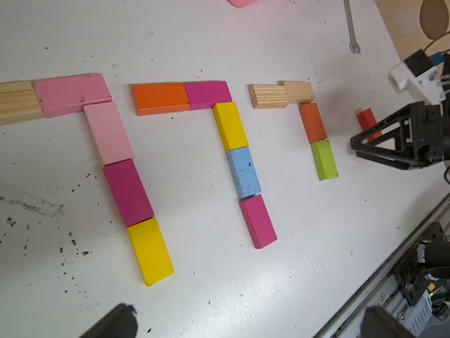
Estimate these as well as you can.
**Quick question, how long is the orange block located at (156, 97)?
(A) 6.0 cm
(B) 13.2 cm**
(A) 6.0 cm

